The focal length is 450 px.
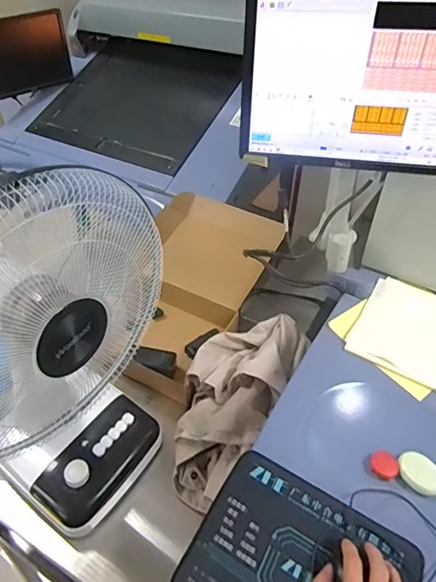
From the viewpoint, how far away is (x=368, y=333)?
2.902ft

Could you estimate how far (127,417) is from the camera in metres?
0.979

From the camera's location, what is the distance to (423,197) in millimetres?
907

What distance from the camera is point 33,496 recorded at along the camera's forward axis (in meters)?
0.893

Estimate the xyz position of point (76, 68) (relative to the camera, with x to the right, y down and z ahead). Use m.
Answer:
(-0.637, -0.999, 1.857)

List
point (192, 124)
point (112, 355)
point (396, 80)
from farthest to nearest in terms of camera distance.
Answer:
point (192, 124)
point (112, 355)
point (396, 80)

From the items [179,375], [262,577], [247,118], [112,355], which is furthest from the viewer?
[179,375]

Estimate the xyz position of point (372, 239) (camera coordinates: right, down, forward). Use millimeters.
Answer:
(331, -116, 986)

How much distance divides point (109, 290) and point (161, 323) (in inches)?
15.10

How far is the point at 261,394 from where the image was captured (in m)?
0.971

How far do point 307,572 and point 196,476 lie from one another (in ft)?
1.202

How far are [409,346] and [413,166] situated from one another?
0.330 metres

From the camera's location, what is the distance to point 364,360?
2.765ft

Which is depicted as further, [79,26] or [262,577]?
[79,26]

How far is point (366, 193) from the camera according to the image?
0.914 meters

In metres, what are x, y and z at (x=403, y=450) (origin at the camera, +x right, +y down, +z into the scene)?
(0.277, 0.233, 0.741)

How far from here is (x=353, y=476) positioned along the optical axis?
71.5 centimetres

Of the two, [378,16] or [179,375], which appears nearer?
[378,16]

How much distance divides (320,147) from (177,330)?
65.1cm

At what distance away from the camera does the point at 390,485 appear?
2.367 feet

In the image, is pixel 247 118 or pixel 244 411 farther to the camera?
pixel 244 411

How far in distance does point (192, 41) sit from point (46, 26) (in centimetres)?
60.9

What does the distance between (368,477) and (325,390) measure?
13.6 cm
